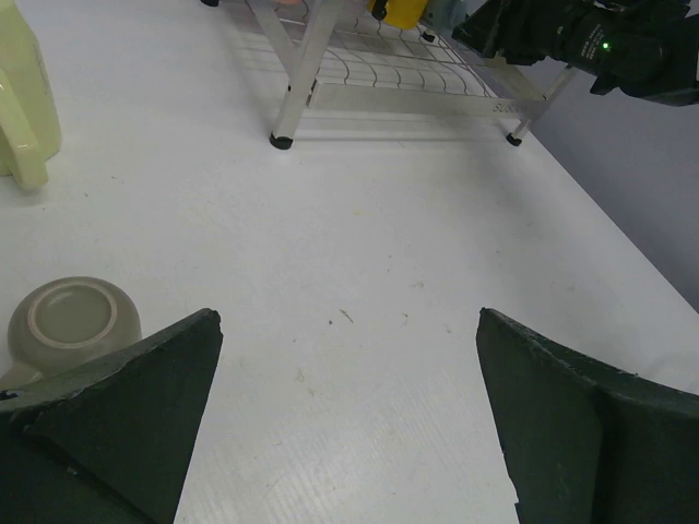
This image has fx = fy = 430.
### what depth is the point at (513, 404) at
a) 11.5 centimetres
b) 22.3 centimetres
a

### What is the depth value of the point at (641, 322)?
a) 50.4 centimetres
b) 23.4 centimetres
a

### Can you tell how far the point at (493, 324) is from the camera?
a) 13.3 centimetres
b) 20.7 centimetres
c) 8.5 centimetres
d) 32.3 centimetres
a

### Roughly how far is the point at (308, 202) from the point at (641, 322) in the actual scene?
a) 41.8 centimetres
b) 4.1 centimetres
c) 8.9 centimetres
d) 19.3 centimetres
a

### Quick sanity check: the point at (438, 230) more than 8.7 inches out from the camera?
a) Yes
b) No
a

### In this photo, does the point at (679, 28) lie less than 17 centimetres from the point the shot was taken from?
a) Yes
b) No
b

